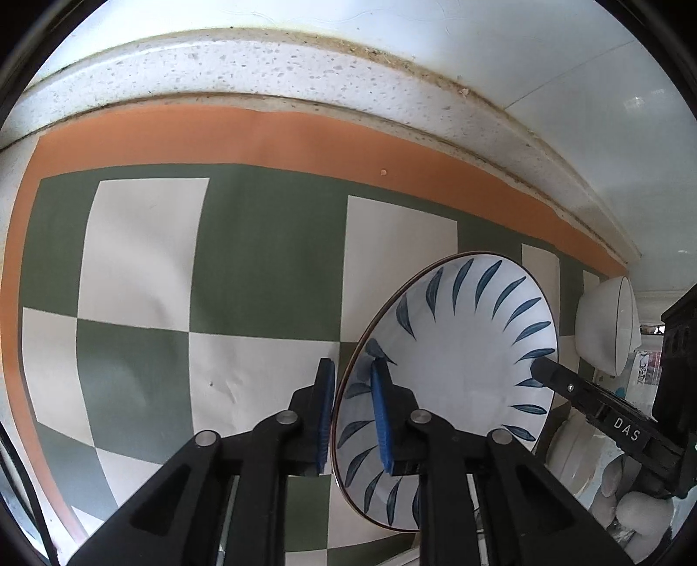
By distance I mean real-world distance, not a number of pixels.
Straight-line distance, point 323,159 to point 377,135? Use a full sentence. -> The actual distance between point 323,159 and point 377,135 is close to 4.2 cm.
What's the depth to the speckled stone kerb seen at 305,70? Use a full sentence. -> The photo places the speckled stone kerb seen at 305,70 at a depth of 10.6 cm.
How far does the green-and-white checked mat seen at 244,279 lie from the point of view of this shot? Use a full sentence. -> The depth of the green-and-white checked mat seen at 244,279 is 12.0 cm.
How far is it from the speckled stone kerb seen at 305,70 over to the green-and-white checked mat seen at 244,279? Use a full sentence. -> The straight-line distance between the speckled stone kerb seen at 305,70 and the green-and-white checked mat seen at 244,279 is 11.9 cm.
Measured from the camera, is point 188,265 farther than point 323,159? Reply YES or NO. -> NO
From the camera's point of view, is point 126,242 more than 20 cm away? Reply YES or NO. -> NO
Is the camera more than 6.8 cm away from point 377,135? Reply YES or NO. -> YES
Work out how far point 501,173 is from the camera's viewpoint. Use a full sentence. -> Point 501,173 is at a depth of 18.1 cm.
